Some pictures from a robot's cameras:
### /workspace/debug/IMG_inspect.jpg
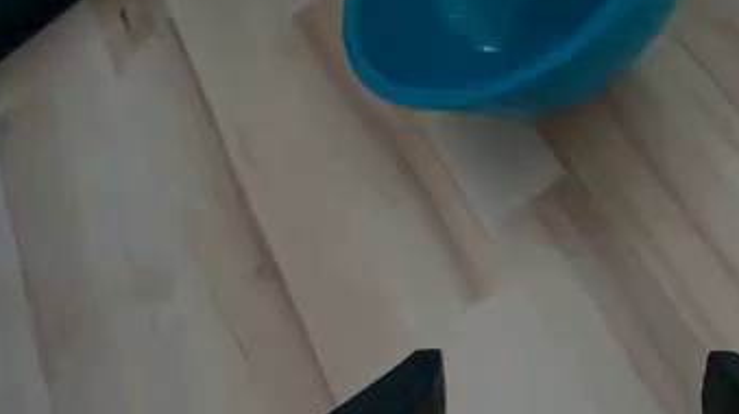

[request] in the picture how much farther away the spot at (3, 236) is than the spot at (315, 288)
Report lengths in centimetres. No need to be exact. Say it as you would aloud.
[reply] twelve centimetres
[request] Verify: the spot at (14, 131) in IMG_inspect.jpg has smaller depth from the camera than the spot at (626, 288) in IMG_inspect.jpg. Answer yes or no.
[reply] no
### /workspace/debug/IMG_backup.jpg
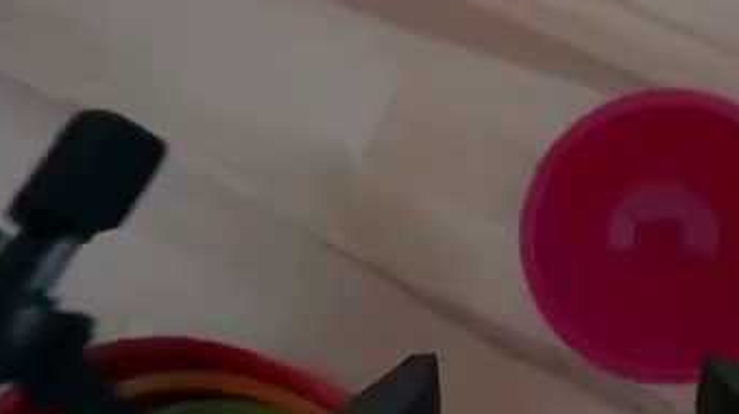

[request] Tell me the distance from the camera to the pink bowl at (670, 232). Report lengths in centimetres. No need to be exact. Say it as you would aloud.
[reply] twenty-nine centimetres
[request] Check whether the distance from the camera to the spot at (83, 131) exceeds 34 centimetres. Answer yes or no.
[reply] no
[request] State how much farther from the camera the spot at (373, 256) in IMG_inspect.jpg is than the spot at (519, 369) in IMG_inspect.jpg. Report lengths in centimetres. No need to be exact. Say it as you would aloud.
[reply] five centimetres
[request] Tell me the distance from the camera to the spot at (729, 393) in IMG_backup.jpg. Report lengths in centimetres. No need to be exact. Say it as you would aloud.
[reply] eight centimetres
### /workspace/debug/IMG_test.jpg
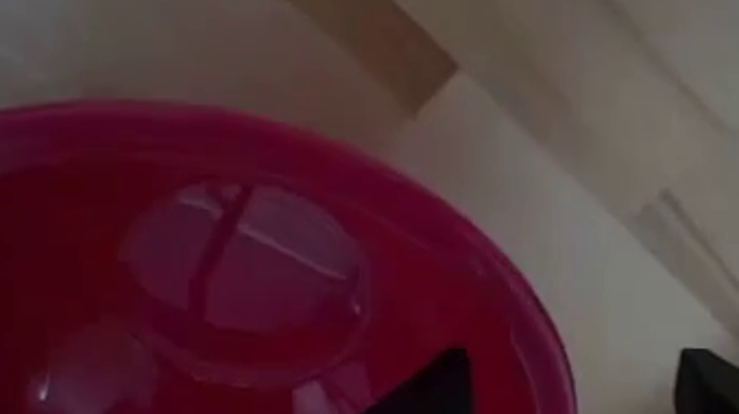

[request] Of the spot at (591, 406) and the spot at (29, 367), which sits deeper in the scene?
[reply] the spot at (591, 406)
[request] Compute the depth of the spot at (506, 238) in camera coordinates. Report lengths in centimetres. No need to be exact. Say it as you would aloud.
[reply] fifteen centimetres
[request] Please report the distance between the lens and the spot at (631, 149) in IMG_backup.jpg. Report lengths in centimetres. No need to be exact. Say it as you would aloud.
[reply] twenty-eight centimetres
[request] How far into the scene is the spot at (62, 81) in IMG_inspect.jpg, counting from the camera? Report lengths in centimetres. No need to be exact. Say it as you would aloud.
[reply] forty-eight centimetres
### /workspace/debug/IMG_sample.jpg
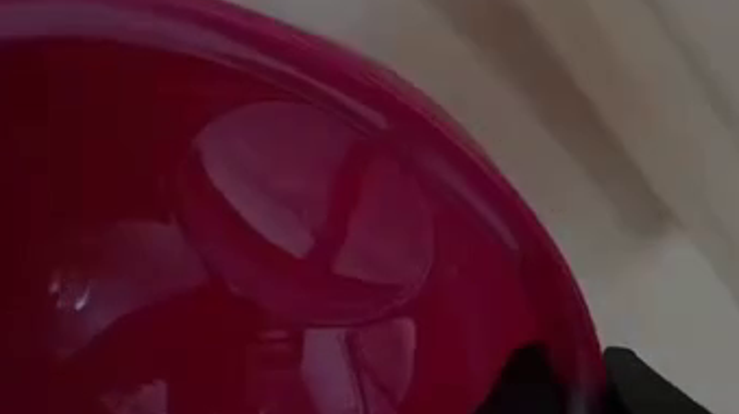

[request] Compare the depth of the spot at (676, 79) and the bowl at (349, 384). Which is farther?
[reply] the spot at (676, 79)
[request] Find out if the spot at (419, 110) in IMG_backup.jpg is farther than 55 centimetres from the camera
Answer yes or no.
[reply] no
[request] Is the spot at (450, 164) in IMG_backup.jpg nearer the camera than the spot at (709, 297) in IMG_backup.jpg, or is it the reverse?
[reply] the spot at (709, 297) in IMG_backup.jpg
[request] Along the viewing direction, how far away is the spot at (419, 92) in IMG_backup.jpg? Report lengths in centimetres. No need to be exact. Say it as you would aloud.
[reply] thirty-six centimetres
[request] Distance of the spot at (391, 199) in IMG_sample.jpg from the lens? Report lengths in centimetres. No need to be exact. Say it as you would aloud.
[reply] twelve centimetres
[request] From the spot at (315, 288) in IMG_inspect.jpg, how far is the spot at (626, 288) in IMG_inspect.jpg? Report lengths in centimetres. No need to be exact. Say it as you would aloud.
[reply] fourteen centimetres
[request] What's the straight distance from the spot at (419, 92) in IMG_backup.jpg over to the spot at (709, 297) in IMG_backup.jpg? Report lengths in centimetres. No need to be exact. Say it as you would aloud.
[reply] seventeen centimetres
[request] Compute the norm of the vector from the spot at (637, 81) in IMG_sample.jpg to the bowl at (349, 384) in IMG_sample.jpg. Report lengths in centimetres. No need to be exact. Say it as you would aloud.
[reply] ten centimetres
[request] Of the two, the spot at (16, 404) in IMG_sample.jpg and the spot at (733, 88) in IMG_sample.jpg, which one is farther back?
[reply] the spot at (733, 88) in IMG_sample.jpg
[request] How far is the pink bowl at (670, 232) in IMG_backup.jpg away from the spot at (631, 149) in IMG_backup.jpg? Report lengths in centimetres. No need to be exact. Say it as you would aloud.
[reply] four centimetres
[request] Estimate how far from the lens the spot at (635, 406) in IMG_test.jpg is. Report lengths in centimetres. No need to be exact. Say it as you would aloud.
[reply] seventeen centimetres
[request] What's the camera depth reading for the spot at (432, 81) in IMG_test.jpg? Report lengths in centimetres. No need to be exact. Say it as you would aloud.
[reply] thirteen centimetres
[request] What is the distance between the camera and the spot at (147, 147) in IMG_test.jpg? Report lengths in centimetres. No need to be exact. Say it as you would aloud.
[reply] nine centimetres
